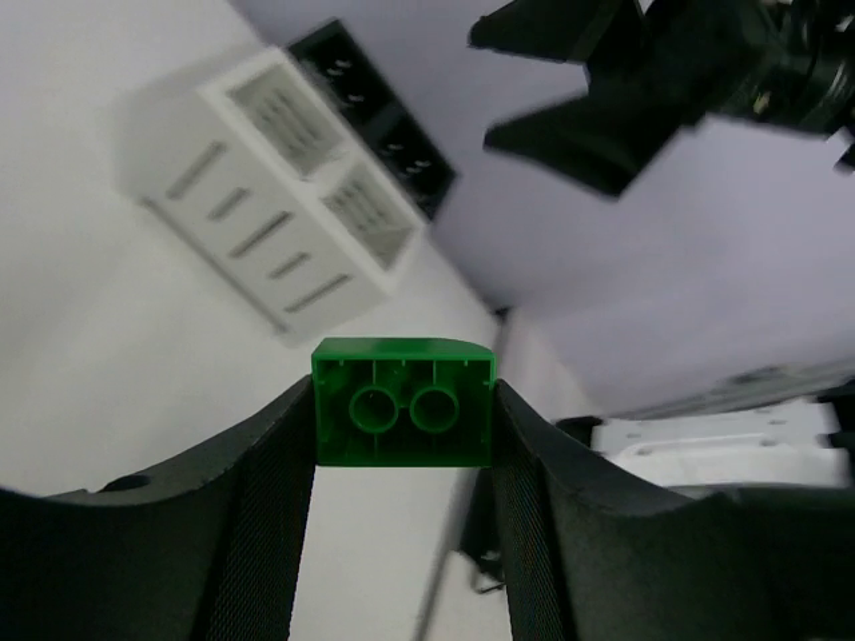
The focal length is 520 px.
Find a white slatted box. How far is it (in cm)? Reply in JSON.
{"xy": [257, 172], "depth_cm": 35.0}
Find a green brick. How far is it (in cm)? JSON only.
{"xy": [398, 401], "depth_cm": 13.3}
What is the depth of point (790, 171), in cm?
58.9
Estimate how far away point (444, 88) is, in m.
0.607
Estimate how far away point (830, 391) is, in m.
0.443
